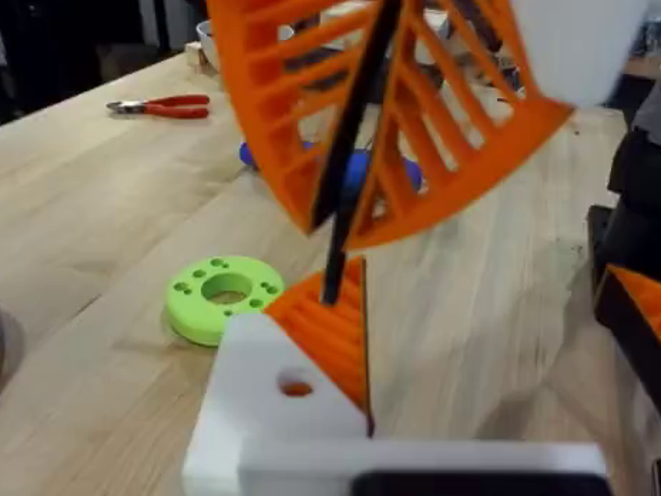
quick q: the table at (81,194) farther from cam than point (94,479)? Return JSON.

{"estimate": true}

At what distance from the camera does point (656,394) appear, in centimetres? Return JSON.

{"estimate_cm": 15.8}

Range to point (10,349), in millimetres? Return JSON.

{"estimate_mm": 370}

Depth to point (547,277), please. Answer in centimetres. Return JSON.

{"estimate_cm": 46.7}

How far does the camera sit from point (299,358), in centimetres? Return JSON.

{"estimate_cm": 11.8}

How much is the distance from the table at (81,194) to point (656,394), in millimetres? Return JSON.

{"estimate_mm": 534}

